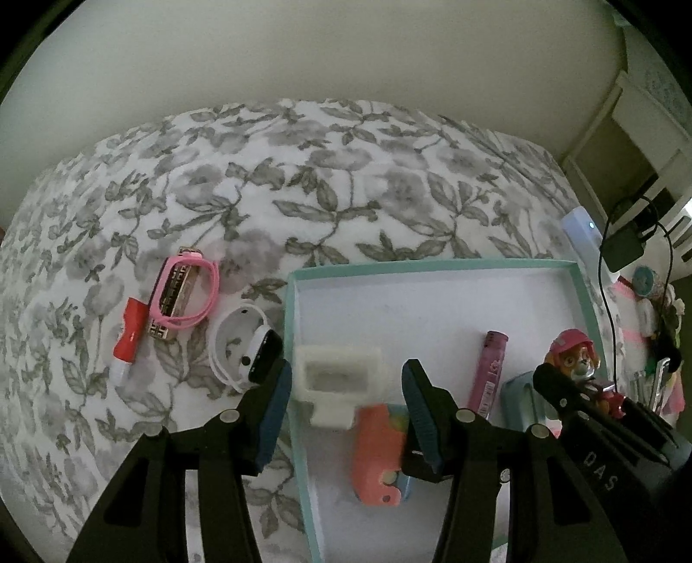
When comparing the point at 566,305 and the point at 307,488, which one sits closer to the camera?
the point at 307,488

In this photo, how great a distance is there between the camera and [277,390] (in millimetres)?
91

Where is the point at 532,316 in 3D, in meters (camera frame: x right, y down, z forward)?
(0.179, 0.018, 0.208)

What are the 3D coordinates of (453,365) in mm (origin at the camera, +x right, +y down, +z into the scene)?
(83, 52, 187)

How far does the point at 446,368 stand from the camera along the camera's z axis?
0.186 m

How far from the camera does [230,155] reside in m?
0.259

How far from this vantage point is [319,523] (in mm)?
138

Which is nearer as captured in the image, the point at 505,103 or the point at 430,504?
the point at 430,504

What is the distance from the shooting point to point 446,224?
9.47 inches

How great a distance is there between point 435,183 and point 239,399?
268mm

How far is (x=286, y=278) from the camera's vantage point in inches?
8.18

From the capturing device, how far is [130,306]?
16.6 cm

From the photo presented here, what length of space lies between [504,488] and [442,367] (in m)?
0.126

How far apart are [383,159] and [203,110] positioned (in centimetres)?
31.0

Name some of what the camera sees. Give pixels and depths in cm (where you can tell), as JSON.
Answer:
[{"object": "white bracket", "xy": [337, 381]}, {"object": "floral bedspread", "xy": [303, 173], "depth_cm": 24.1}, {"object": "teal box", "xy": [433, 263], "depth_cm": 19.0}, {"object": "purple tube", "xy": [491, 373], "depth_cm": 17.5}, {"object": "white smartwatch", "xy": [247, 349]}, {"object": "gold patterned case", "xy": [173, 299], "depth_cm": 17.6}]

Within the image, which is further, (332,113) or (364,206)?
(332,113)

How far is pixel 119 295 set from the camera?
0.189 m

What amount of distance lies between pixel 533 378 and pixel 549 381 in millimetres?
15
